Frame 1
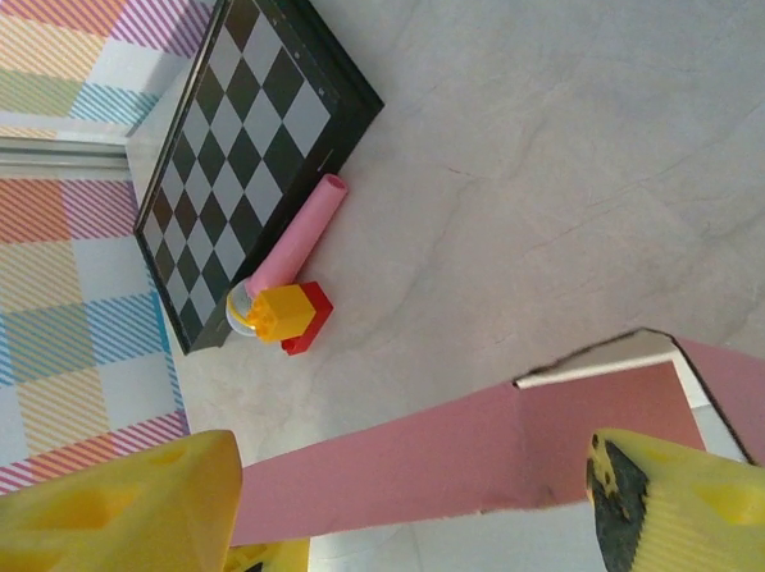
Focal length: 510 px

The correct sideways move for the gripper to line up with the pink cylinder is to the left.
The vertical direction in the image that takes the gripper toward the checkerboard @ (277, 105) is up.
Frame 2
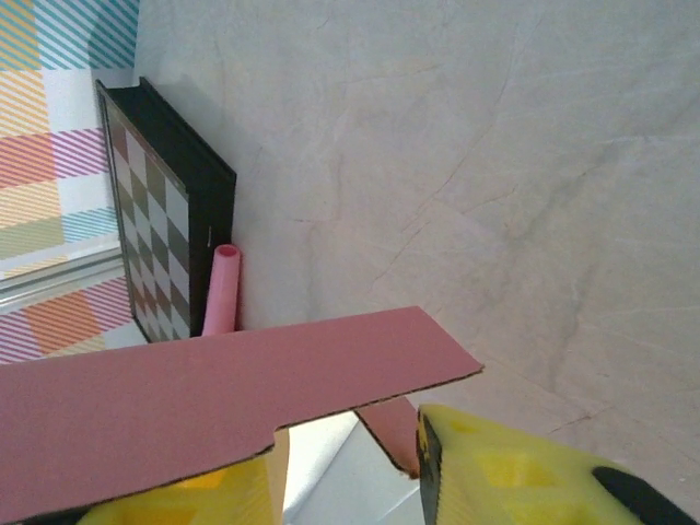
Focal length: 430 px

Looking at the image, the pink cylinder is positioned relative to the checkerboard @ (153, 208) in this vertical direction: down.
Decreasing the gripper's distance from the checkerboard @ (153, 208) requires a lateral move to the left.
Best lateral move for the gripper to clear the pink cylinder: right.
